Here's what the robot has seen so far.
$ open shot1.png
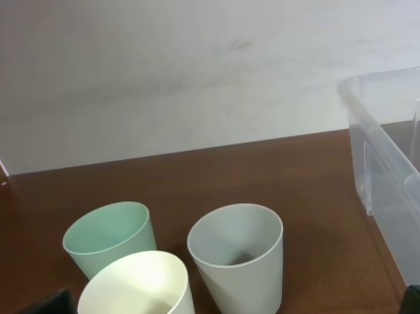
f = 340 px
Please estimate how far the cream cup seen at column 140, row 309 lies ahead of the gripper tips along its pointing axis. Approximately 132 mm.
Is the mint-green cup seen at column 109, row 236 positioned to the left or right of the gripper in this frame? Hmm, left.
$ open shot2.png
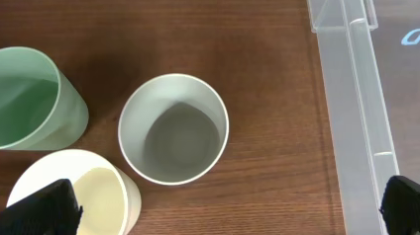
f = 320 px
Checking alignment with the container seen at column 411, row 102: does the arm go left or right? Pretty sure it's right.
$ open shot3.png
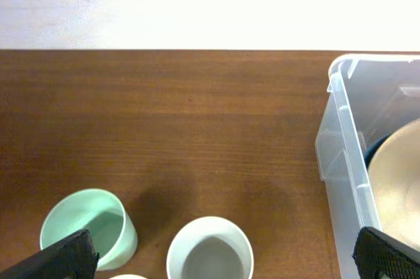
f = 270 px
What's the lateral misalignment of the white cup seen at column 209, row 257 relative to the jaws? Roughly 21 mm left.
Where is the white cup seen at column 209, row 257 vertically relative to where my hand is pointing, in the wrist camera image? 183 mm down.
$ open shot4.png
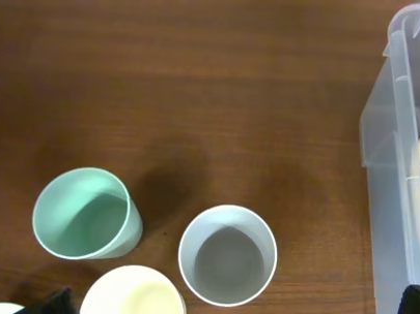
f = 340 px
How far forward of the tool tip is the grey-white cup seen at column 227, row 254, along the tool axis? Estimated 205 mm.
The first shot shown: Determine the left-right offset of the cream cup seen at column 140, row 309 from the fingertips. Roughly 83 mm left.
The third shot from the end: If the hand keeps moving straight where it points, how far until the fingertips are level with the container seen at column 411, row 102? Approximately 206 mm.
